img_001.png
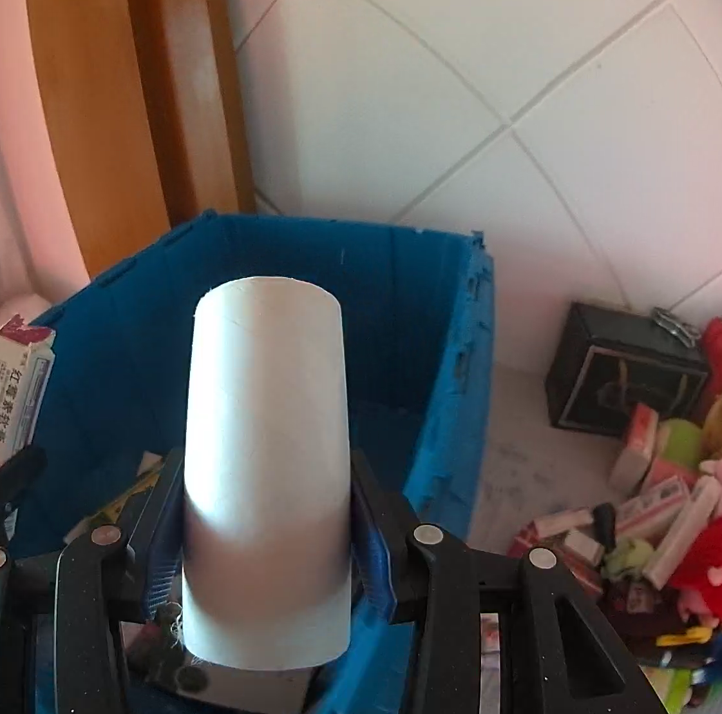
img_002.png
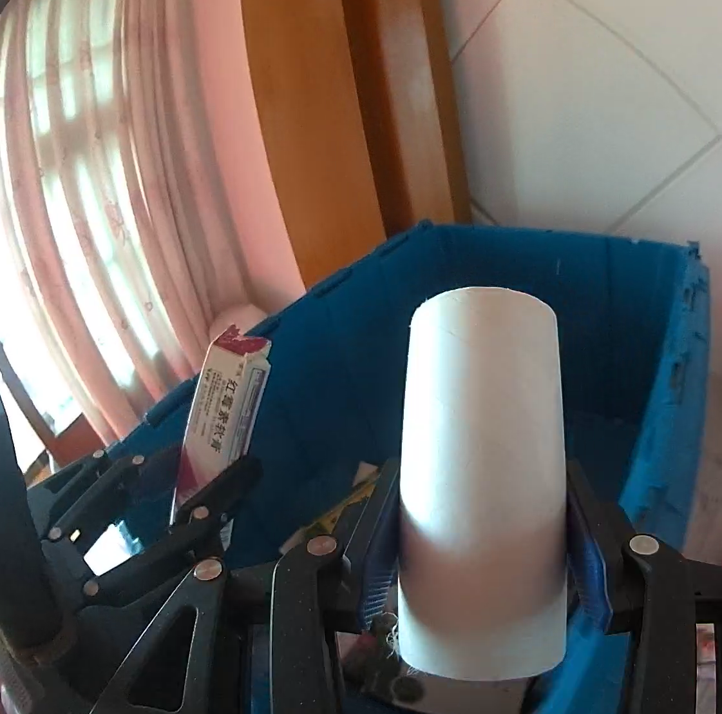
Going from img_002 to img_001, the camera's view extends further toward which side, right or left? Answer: right
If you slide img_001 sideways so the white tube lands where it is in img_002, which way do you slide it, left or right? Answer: right
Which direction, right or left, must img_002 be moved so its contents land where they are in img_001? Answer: left
